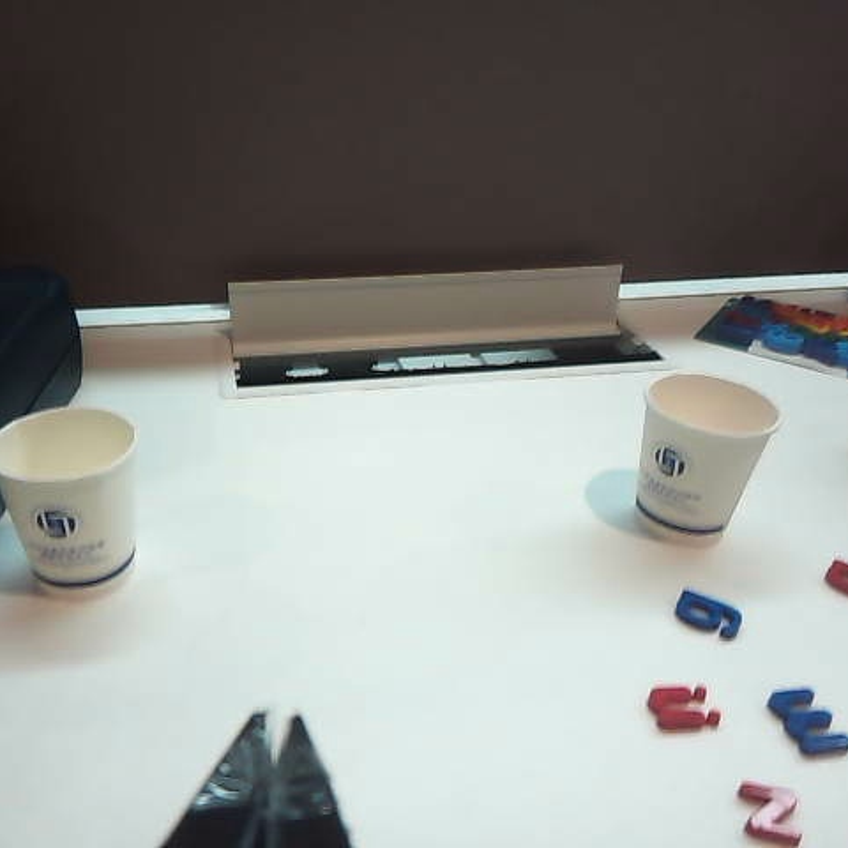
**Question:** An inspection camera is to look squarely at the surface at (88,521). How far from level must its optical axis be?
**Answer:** 8°

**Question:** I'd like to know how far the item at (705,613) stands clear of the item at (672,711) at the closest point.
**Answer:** 4.6cm

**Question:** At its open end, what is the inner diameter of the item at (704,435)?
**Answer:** 6.7cm

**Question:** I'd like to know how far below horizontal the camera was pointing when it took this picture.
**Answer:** 30°

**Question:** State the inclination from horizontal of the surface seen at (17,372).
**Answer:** 83°

